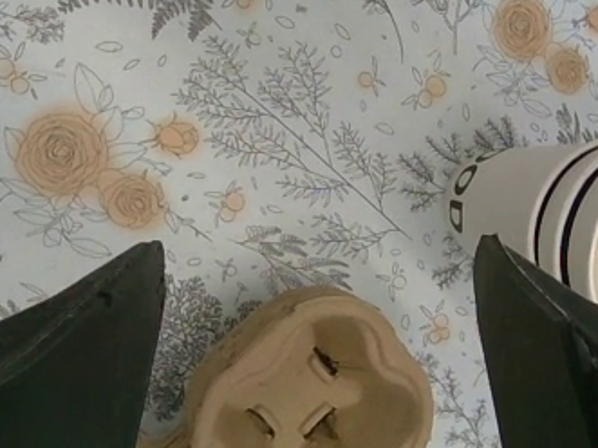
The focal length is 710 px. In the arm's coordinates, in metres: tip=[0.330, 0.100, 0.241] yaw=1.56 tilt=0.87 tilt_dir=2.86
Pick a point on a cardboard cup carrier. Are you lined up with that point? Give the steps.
Cardboard cup carrier: at (291, 412)
Going straight down, the gripper lands at: (189, 185)
Offset right in the picture ≈ 0.048 m
Offset up in the picture ≈ -0.115 m
Picture right, in the arm's axes = (cos(yaw), sin(yaw)) = (cos(1.56), sin(1.56)) = (0.011, 1.000)
Picture up, in the arm's axes = (-sin(yaw), cos(yaw)) = (-1.000, 0.011)
Move = offset right × picture right + offset up × picture up = 0.048 × (0.011, 1.000) + (-0.115) × (-1.000, 0.011) = (0.116, 0.047) m
Target = tip + move = (0.330, 0.100) + (0.116, 0.047) = (0.446, 0.147) m
Distance to move = √(0.116² + 0.047²) = 0.125 m
Lined up (within 0.02 m)? 0.125 ≥ 0.02, so no
